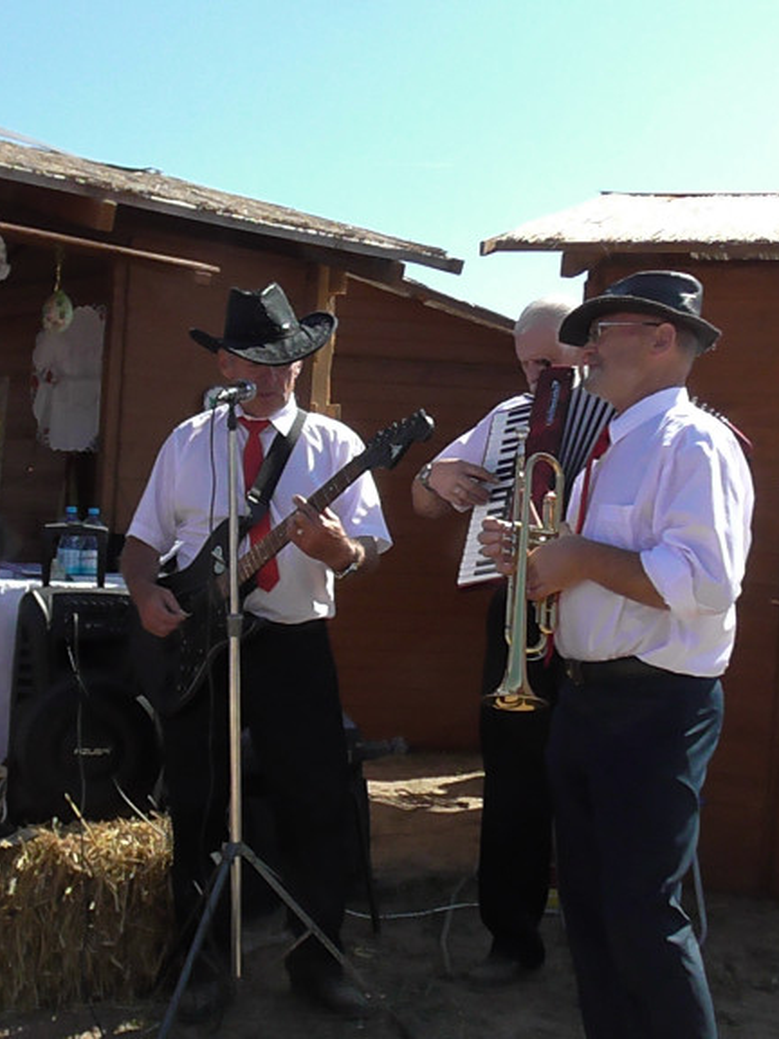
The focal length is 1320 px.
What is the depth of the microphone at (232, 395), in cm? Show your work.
Opposite edges: (202, 399), (256, 389)
Actual size across the line of sight ~ 15.7 cm
Size in the image = sqrt((256 - 202)**2 + (399 - 389)**2) = 55 px
Distance = focal length * actual size / size in the image = 1320 * 15.7 / 55 = 376.8 cm
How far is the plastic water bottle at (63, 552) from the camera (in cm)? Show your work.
Opposite edges: (68, 505), (64, 580)
Actual size across the line of sight ~ 29.2 cm
Size in the image = sqrt((68 - 64)**2 + (580 - 505)**2) = 75 px
Distance = focal length * actual size / size in the image = 1320 * 29.2 / 75 = 513.9 cm
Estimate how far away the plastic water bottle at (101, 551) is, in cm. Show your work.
Opposite edges: (87, 509), (105, 578)
Actual size across the line of sight ~ 27.9 cm
Size in the image = sqrt((105 - 87)**2 + (578 - 509)**2) = 71 px
Distance = focal length * actual size / size in the image = 1320 * 27.9 / 71 = 518.7 cm
